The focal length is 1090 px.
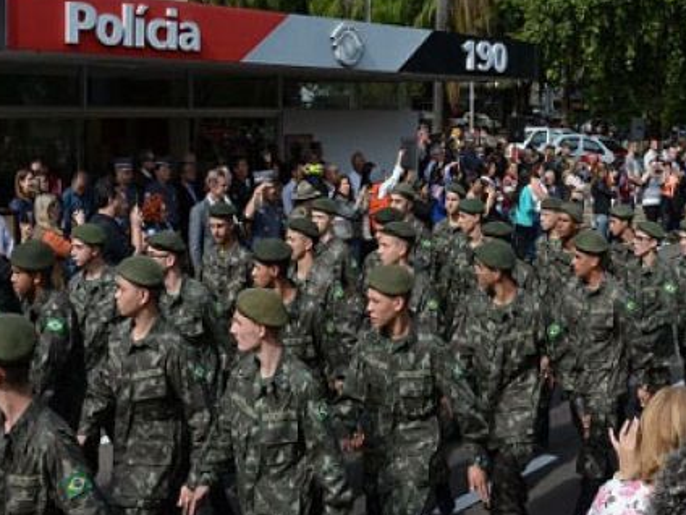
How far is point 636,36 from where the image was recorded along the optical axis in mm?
27098

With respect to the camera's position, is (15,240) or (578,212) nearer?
(578,212)

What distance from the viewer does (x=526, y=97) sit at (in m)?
45.9

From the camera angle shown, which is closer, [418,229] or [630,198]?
[418,229]

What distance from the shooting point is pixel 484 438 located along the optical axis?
5869 millimetres

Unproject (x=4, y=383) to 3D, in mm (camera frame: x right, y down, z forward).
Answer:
(-1299, 478, 4329)

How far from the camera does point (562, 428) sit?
30.3ft

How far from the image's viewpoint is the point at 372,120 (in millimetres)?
19909

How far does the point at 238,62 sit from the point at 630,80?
53.2 feet

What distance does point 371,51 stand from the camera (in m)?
17.0

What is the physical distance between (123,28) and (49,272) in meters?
6.76

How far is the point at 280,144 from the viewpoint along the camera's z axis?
18.5 metres

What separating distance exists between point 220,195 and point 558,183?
31.7ft

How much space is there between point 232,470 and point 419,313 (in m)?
2.15

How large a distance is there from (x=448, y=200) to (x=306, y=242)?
12.0 ft

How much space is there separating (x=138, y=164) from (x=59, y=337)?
9.91m

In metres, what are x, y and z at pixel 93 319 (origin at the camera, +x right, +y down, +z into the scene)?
(-1.47, 0.36, 6.59)

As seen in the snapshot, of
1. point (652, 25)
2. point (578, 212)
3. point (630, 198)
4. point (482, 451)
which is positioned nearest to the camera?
point (482, 451)

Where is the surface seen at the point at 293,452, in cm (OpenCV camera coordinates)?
(-22, 86, 492)

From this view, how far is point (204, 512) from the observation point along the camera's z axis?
7.09 metres

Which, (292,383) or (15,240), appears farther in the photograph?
(15,240)

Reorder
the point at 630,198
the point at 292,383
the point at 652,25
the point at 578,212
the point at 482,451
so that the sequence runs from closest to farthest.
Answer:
the point at 292,383 → the point at 482,451 → the point at 578,212 → the point at 630,198 → the point at 652,25

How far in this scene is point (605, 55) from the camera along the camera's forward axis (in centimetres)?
2735
